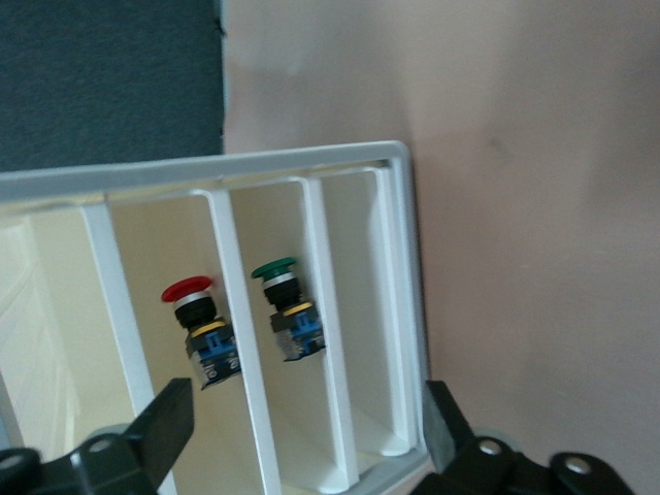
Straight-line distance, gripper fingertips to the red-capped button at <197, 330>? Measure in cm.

15.3 centimeters.

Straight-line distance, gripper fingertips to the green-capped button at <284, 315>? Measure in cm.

14.1 centimeters.

